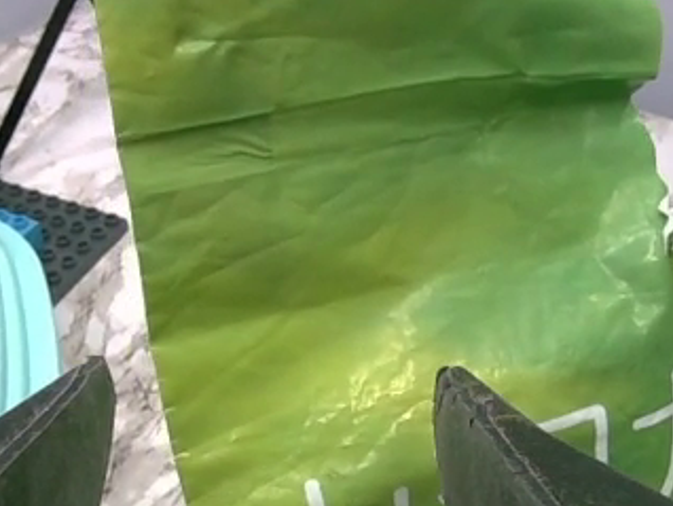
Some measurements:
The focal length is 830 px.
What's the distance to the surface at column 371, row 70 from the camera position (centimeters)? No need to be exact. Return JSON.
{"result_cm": 17}

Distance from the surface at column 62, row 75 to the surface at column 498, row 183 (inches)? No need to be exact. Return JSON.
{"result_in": 25}

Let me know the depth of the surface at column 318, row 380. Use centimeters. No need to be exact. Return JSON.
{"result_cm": 17}

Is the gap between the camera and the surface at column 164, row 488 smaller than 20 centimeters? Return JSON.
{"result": false}

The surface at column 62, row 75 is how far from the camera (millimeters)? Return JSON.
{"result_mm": 728}

